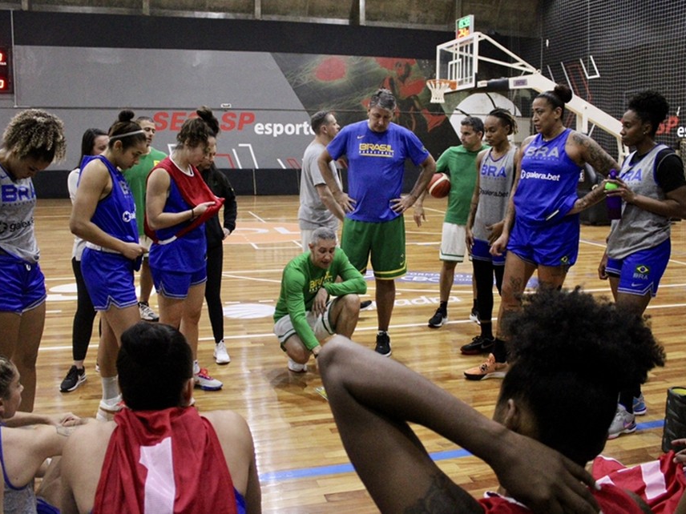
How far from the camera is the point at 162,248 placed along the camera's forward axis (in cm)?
411

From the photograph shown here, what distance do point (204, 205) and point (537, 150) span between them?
2171 mm

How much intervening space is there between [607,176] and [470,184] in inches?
89.5

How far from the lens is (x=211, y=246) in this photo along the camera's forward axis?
4.86 m

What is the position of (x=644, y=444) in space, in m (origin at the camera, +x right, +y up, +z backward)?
(1.66, -1.03, -3.67)

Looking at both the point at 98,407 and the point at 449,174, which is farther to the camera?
the point at 449,174

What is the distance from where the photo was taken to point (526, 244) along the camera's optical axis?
440cm

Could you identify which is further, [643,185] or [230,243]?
[230,243]

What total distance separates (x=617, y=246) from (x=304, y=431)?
214cm

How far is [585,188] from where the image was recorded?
49.6ft

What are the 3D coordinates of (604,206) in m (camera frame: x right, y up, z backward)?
(5.35, 1.04, -13.68)

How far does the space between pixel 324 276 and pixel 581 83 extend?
15.2 meters

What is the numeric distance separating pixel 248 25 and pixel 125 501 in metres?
17.9

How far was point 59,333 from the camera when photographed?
5686 millimetres

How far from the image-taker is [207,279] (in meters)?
4.84

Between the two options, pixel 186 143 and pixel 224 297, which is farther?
pixel 224 297

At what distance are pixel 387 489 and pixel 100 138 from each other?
13.1ft

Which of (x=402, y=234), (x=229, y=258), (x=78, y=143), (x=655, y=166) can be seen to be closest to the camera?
(x=655, y=166)

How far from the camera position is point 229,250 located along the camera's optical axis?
995cm

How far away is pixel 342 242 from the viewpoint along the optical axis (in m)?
5.30

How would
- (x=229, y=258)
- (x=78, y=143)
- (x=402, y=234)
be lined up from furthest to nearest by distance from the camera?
(x=78, y=143), (x=229, y=258), (x=402, y=234)

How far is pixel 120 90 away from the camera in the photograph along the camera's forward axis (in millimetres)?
17068

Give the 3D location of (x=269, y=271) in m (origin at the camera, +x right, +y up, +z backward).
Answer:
(-0.92, -0.19, -8.35)
